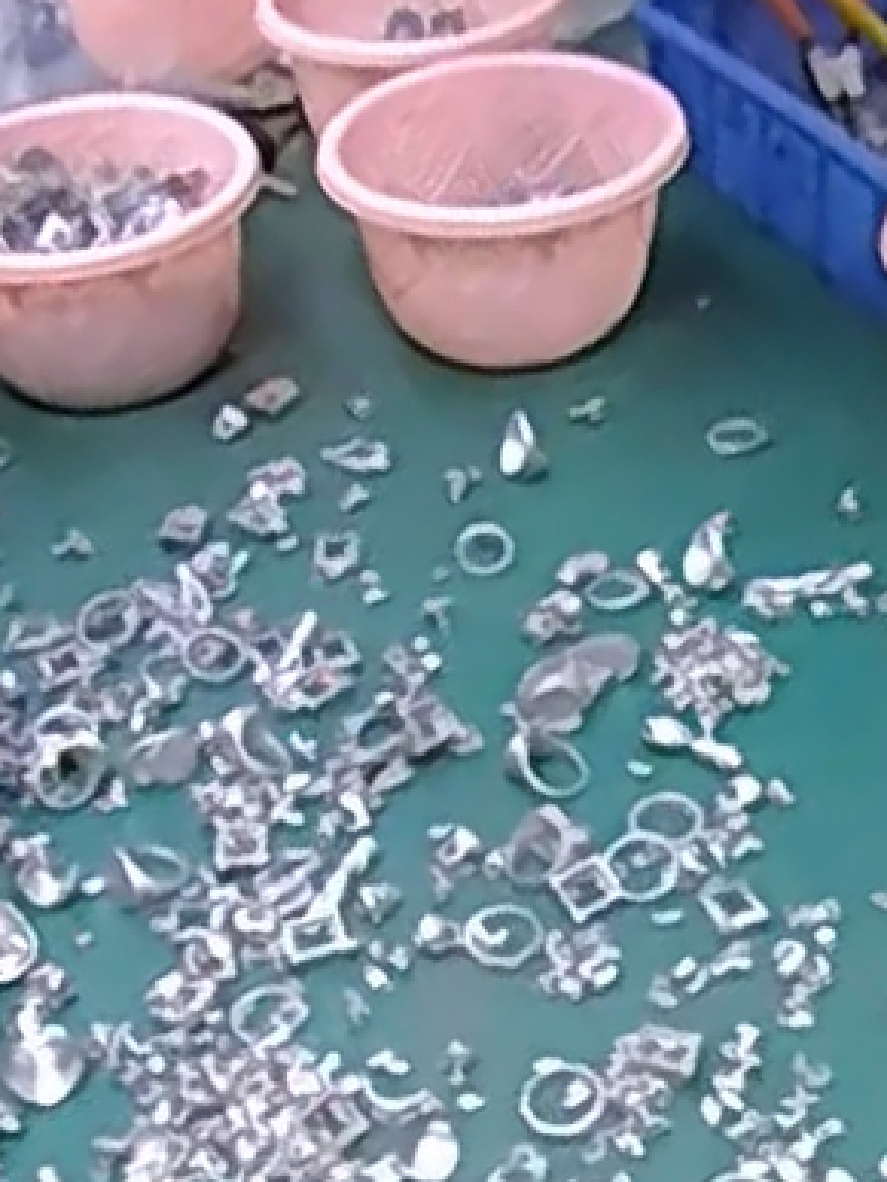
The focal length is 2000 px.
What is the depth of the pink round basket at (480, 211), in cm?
85.3
